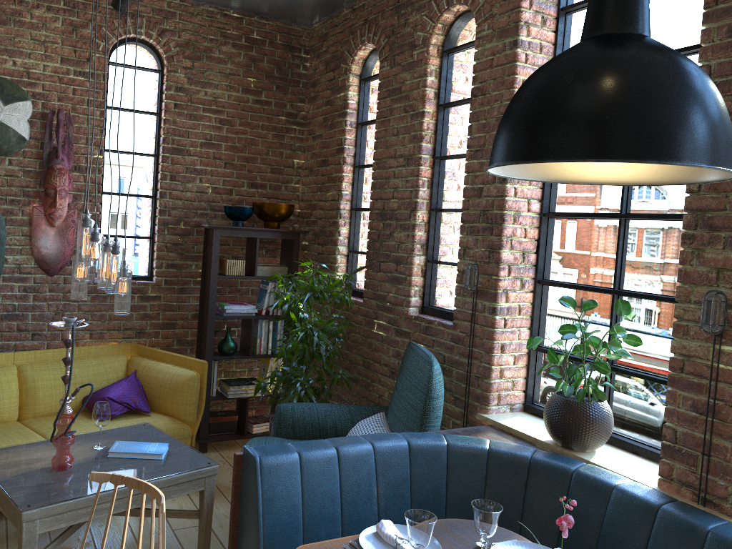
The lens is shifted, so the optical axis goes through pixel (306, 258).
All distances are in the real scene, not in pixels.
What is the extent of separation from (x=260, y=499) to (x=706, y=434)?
159 centimetres

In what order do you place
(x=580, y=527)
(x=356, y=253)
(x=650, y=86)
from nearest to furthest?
(x=650, y=86) < (x=580, y=527) < (x=356, y=253)

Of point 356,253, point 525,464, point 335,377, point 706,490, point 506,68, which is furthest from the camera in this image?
point 356,253

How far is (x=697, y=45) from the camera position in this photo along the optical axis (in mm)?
2532

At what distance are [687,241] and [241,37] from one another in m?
3.59

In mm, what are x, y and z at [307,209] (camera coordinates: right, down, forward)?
(6, -387, 5036)

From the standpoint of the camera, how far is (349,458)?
99.9 inches

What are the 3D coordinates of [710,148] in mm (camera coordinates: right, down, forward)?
(791, -215, 1231)

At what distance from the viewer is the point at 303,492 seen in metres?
2.42

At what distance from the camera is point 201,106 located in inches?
188

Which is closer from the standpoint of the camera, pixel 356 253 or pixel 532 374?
pixel 532 374

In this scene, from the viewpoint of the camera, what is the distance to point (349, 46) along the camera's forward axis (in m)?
4.52

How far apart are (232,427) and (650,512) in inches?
124

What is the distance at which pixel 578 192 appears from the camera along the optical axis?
120 inches

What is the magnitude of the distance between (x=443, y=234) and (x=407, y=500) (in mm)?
1651

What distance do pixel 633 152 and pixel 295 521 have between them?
180 centimetres

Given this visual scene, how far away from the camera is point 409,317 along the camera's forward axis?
12.3ft

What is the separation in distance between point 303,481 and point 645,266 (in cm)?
172

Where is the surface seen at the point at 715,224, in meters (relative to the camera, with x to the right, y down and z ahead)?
(1.42, -0.12, 2.19)

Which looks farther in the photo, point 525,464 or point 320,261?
point 320,261

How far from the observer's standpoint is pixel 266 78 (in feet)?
16.3

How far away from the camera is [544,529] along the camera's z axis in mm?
2474

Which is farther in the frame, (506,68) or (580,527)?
(506,68)
